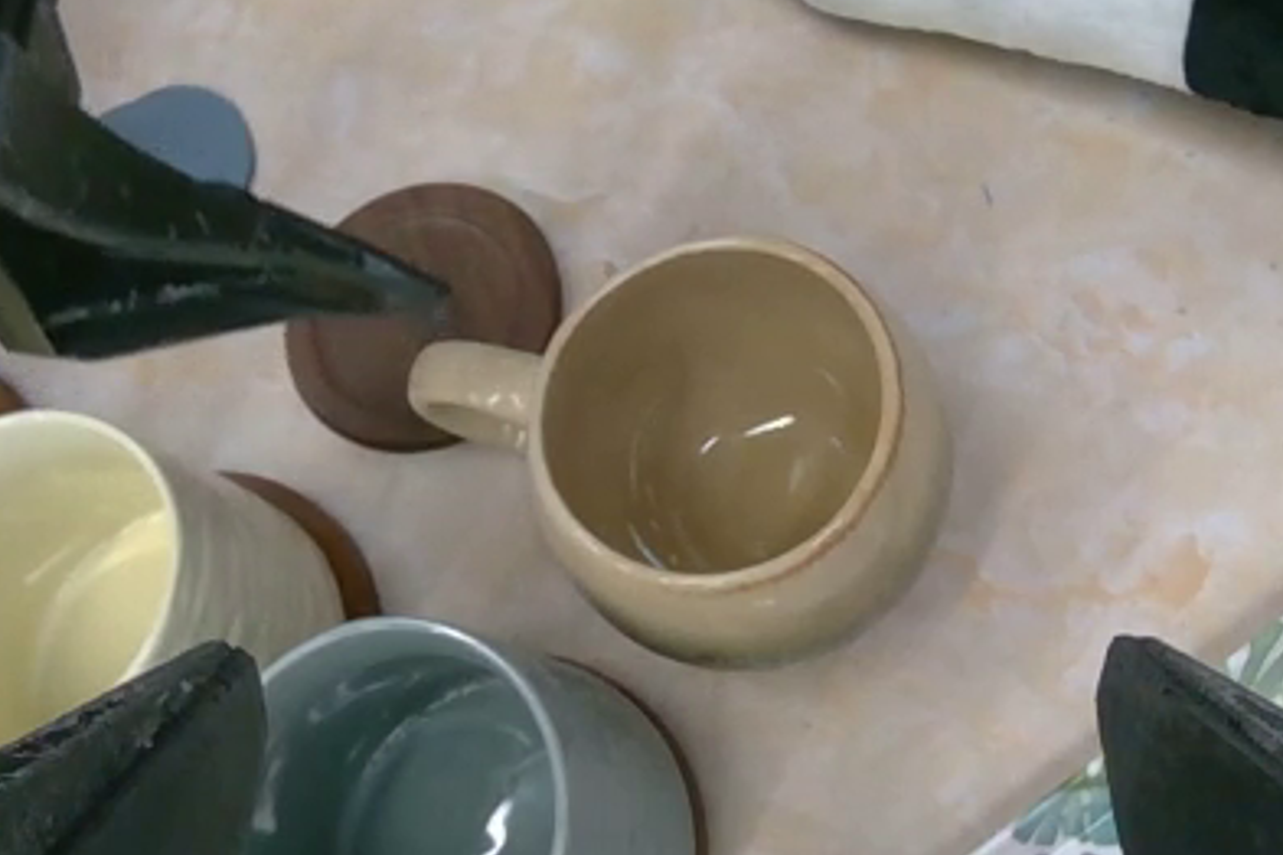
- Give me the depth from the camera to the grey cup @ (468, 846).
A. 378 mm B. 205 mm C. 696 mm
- A
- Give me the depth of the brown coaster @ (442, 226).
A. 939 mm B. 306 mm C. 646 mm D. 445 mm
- D
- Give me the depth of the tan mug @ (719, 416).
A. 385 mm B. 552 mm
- A
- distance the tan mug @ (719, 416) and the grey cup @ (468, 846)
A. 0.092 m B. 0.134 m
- B
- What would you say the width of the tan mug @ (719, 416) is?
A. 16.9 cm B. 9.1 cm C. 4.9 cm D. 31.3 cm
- B
